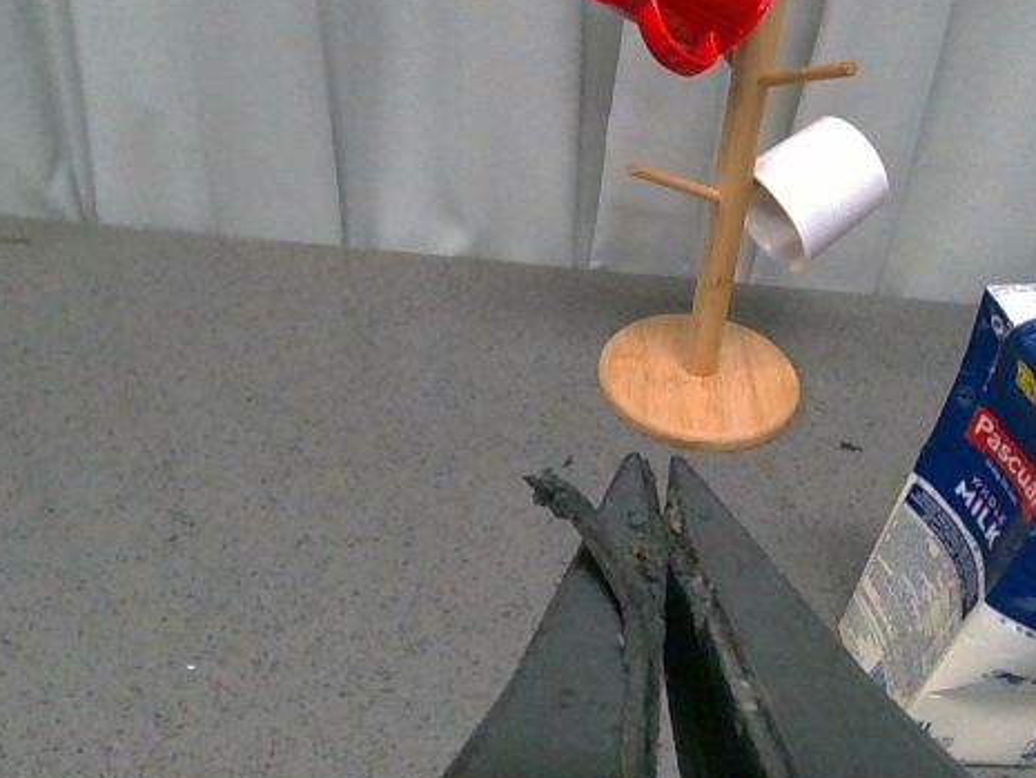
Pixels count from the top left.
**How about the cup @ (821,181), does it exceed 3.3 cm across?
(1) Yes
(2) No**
1

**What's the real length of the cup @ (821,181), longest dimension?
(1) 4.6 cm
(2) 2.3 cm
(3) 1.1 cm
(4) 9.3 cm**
4

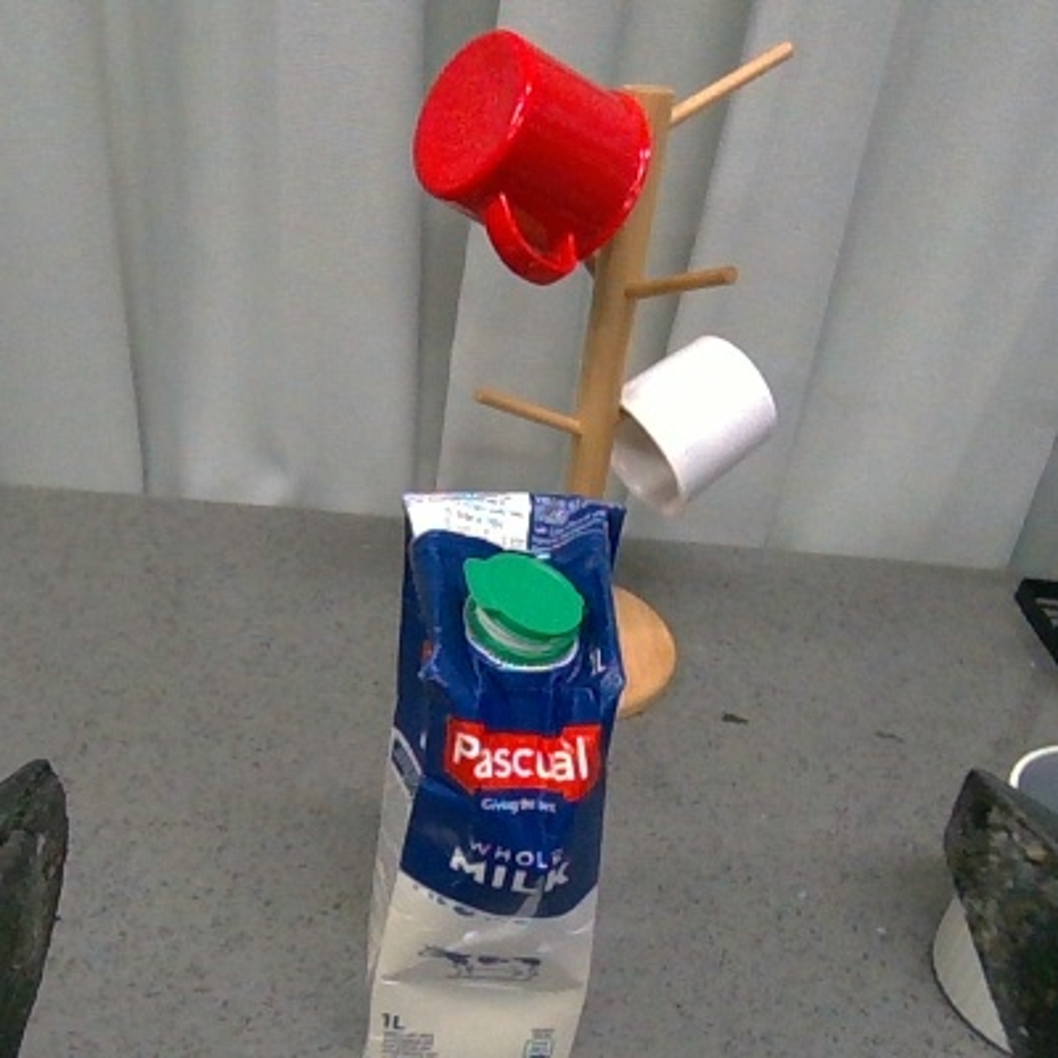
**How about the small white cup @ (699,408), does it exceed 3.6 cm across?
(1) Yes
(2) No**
1

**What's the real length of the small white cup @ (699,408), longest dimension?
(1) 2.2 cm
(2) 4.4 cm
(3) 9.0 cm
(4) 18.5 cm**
3

